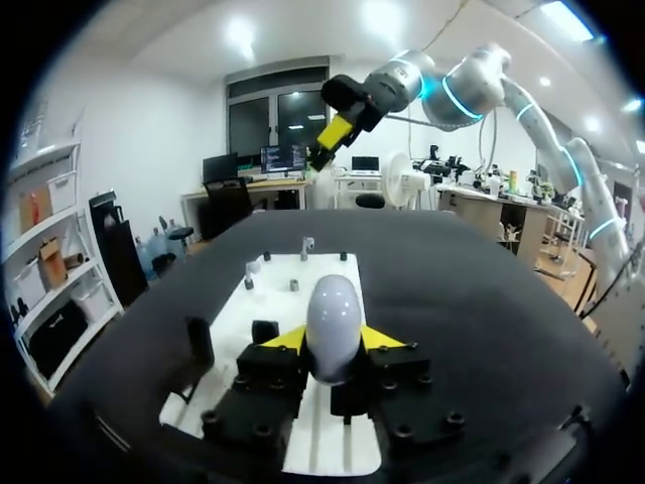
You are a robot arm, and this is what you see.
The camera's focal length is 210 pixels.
How far back from the lens is the spot at (309, 207)?
2.7 metres
Identify whichever of the spot at (179, 117) and the earbud case near (333, 316) lies farther from the camera.
The spot at (179, 117)
Ranking the spot at (187, 139) and the spot at (329, 422) by distance from the camera, which comes out farther?
The spot at (187, 139)
Identify whichever of the spot at (437, 171) and the spot at (422, 412) lies farther from the camera.
The spot at (437, 171)
Check: the spot at (433, 165) nearer than 0.6 metres to camera?
No
Length of the straight line joining the spot at (309, 207) and the earbud case near (333, 316)?
2.7 metres
